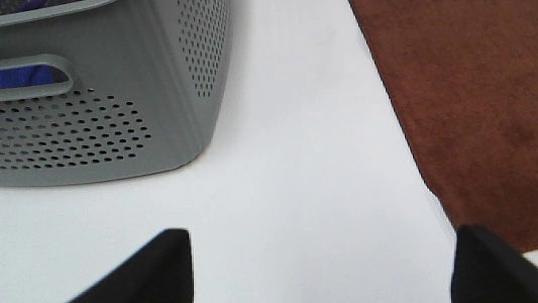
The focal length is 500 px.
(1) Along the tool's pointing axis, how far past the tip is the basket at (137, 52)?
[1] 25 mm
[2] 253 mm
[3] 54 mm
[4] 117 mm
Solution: [2]
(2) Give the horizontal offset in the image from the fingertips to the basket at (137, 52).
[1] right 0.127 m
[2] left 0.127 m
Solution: [2]
